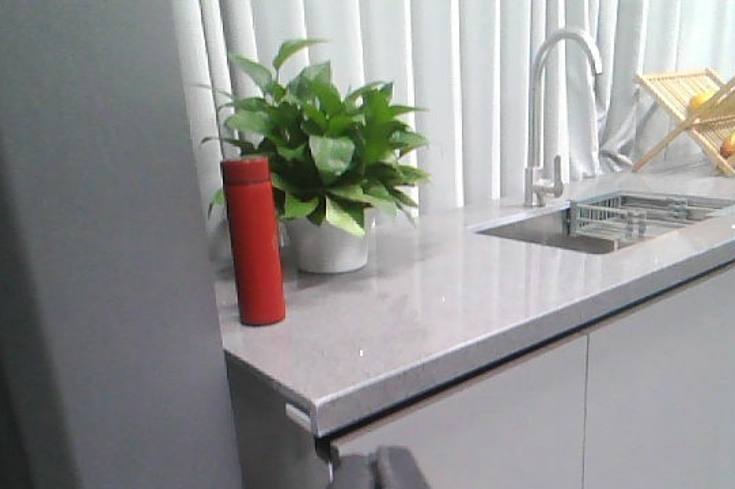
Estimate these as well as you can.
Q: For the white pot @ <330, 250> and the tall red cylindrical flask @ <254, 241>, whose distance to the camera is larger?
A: The white pot.
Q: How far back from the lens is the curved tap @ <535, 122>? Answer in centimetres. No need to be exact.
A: ~174cm.
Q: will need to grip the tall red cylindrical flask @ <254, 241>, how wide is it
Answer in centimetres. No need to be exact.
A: ~6cm.
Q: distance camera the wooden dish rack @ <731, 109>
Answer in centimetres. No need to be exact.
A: ~193cm.
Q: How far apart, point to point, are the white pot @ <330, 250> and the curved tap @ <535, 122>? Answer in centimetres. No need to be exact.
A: ~85cm.
